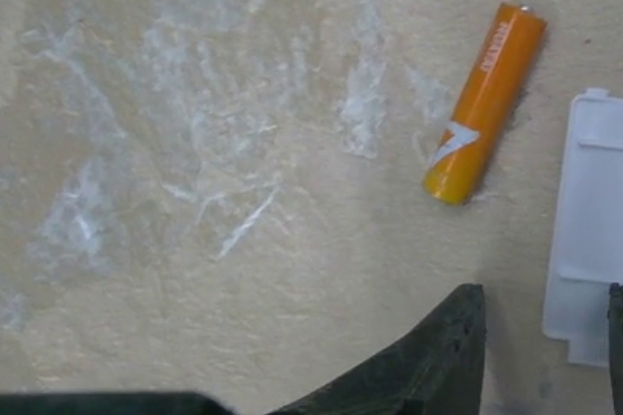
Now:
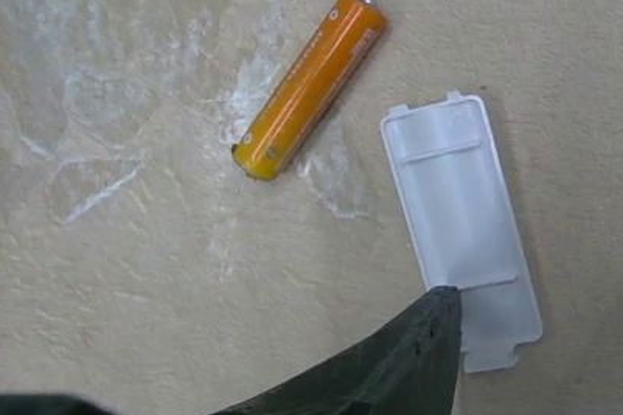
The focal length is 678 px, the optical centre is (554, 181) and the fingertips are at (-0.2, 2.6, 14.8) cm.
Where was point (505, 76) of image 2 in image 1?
[608, 25]
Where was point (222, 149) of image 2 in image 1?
[347, 158]
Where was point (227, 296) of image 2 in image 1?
[380, 299]
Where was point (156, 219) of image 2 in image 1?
[299, 238]
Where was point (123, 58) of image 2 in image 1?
[238, 90]
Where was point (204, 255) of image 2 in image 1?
[351, 264]
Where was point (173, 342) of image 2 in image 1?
[339, 353]
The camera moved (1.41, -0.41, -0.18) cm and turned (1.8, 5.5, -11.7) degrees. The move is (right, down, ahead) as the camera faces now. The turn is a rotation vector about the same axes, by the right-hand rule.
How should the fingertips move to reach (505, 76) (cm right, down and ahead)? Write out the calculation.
In image 1: (608, 25)
Lens distortion: small
Corrected for the turn = (608, 25) rotated by (-1.8, -5.5, 11.7) degrees = (571, 55)
Disparity in x = 571 − 505 = 66 px
Pixels from centre = 571 − 554 = 17 px
Depth = (focal length × move right − pixels from centre × move ahead) ÷ disparity = (678 × 1.41 − 17 × (-0.18)) ÷ 66 = (955.98 − (-3.06)) ÷ 66 = 959.04 ÷ 66 = 14.5 cm
Right of the camera = (x − centre x) × depth ÷ focal length = (505 − 554) × 14.5 ÷ 678 = -1.0 cm
Down from the camera = (y − centre y) × depth ÷ focal length = (76 − 181) × 14.5 ÷ 678 = -2.2 cm
Offset = (right, down, depth) − fingertips = (-1.0, -2.2, 14.5) − (-0.2, 2.6, 14.8) = (-0.8, -4.8, -0.3) cm
Between the fingers? no
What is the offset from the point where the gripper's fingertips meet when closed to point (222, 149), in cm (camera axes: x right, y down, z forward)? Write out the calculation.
In image 1: (347, 158)
Lens distortion: small
Corrected for the turn = (347, 158) rotated by (-1.8, -5.5, 11.7) degrees = (282, 129)
Disparity in x = 282 − 222 = 60 px
Pixels from centre = 282 − 554 = -272 px
Depth = (focal length × move right − pixels from centre × move ahead) ÷ disparity = (678 × 1.41 − (-272) × (-0.18)) ÷ 60 = (955.98 − 48.96) ÷ 60 = 907.02 ÷ 60 = 15.1 cm
Right of the camera = (x − centre x) × depth ÷ focal length = (222 − 554) × 15.1 ÷ 678 = -7.4 cm
Down from the camera = (y − centre y) × depth ÷ focal length = (149 − 181) × 15.1 ÷ 678 = -0.7 cm
Offset = (right, down, depth) − fingertips = (-7.4, -0.7, 15.1) − (-0.2, 2.6, 14.8) = (-7.2, -3.3, 0.3) cm
Between the fingers? no
